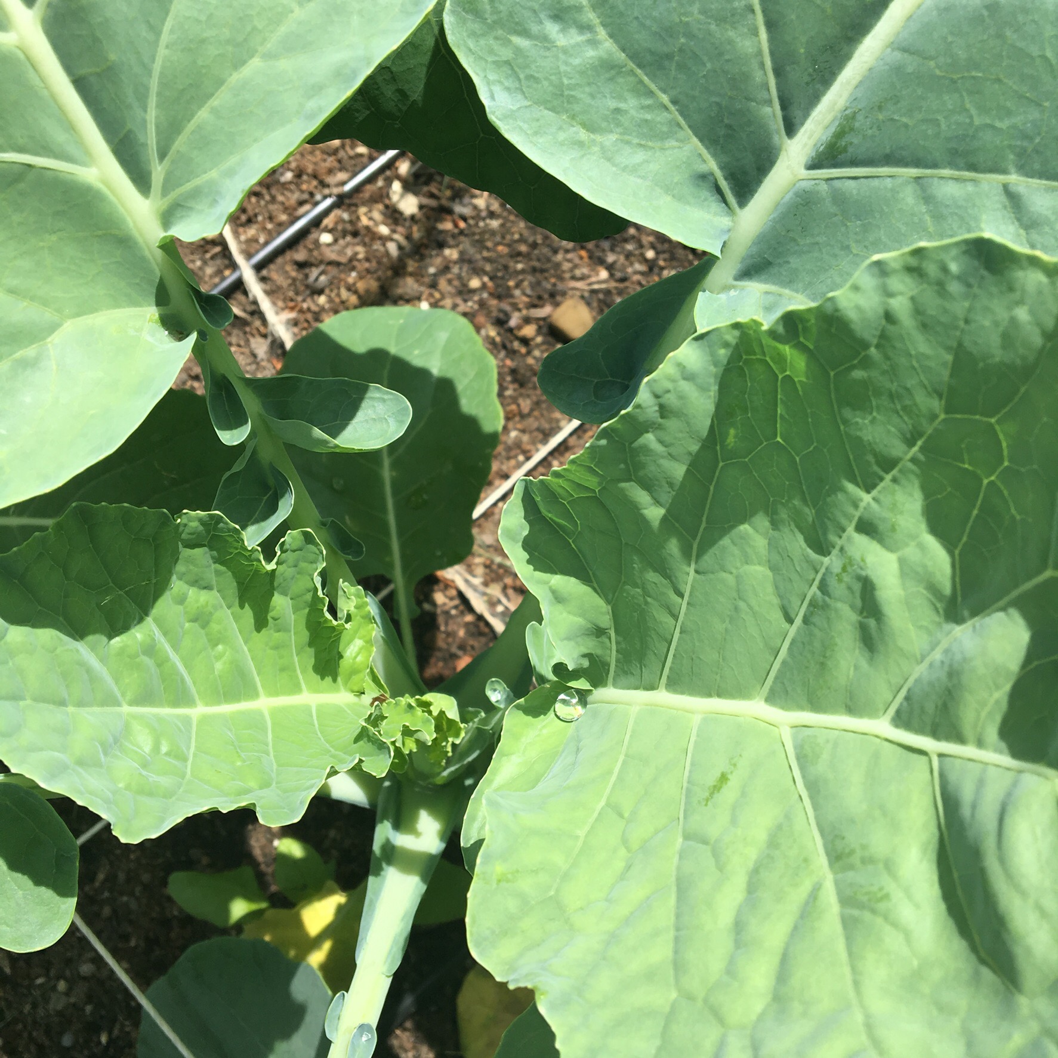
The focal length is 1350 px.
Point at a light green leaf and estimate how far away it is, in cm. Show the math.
Location: (432, 450)
Edge pixels: (402, 310), (409, 606)
Apparent span = √((409 − 402)² + (606 − 310)²) = 296 px
Actual span ≈ 12.1 cm
Distance = focal length × actual span ÷ apparent span = 1350 × 12.1 ÷ 296 = 55.2 cm
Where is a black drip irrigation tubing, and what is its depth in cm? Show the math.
Location: (307, 222)
Edge pixels: (209, 292), (400, 150)
Apparent span = √((400 − 209)² + (292 − 150)²) = 238 px
Actual span ≈ 10.9 cm
Distance = focal length × actual span ÷ apparent span = 1350 × 10.9 ÷ 238 = 61.8 cm
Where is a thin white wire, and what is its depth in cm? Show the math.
Location: (526, 468)
Edge pixels: (473, 517), (579, 419)
Apparent span = √((579 − 473)² + (517 − 419)²) = 144 px
Actual span ≈ 6.5 cm
Distance = focal length × actual span ÷ apparent span = 1350 × 6.5 ÷ 144 = 60.9 cm
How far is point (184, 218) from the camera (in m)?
0.412
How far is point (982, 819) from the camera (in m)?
0.356
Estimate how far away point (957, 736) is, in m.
0.362
